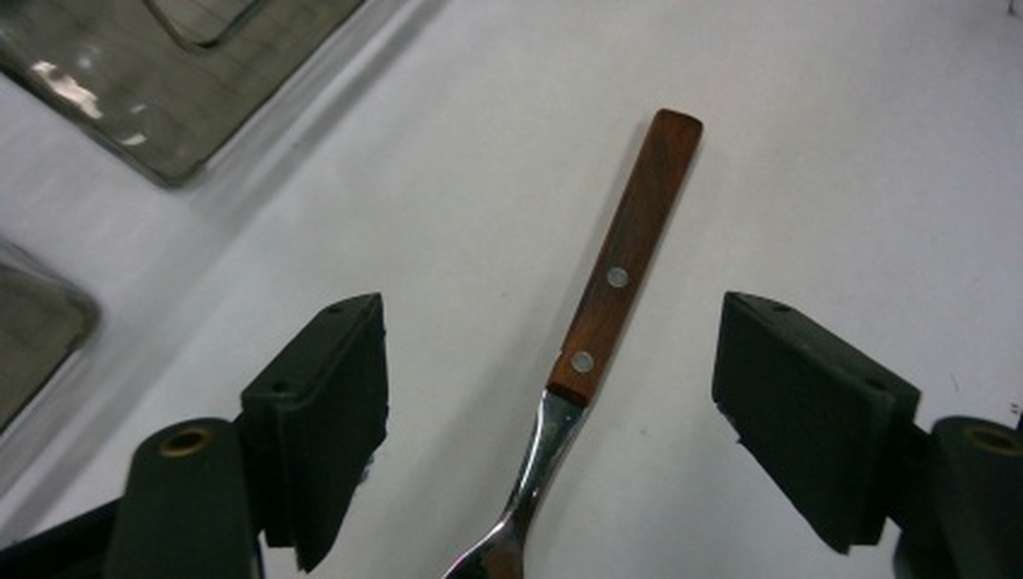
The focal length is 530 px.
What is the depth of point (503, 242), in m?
0.165
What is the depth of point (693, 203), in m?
0.168
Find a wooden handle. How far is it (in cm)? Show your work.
Position in the image: (671, 136)
Endpoints: (603, 248), (646, 265)
Size in the image = √((646 − 603)² + (265 − 248)²) = 46 px
Real size ≈ 1.4 cm
Distance from the camera = focal length × real size ÷ size in the image = 530 × 1.4 ÷ 46 = 16.1 cm
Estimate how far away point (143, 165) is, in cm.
15.4
